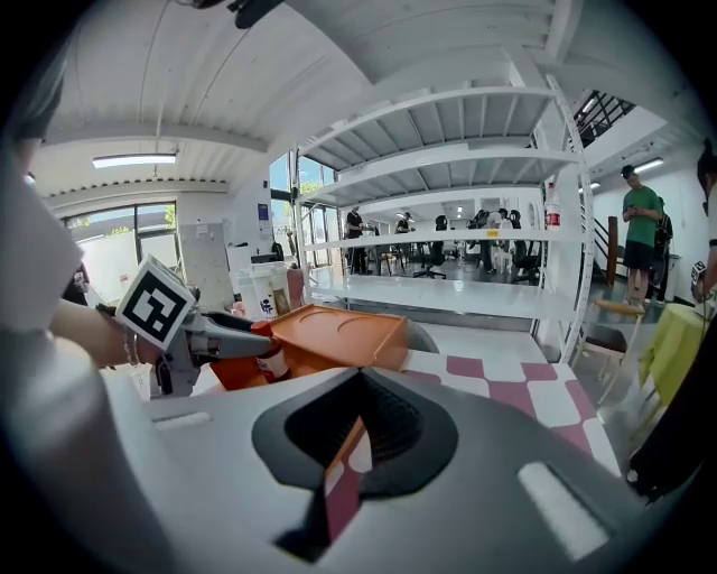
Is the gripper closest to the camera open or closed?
The near gripper's fingers are open at the near end, with their tips together or nearly so.
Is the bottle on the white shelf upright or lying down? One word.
Upright
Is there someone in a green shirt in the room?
Yes, a person in a green shirt is standing on the right.
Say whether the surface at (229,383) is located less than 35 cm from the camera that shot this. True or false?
true
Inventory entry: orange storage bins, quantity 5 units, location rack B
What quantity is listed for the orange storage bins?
5 units
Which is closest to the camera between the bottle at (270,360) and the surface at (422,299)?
the bottle at (270,360)
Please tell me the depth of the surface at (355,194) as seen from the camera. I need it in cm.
approximately 134.9 cm
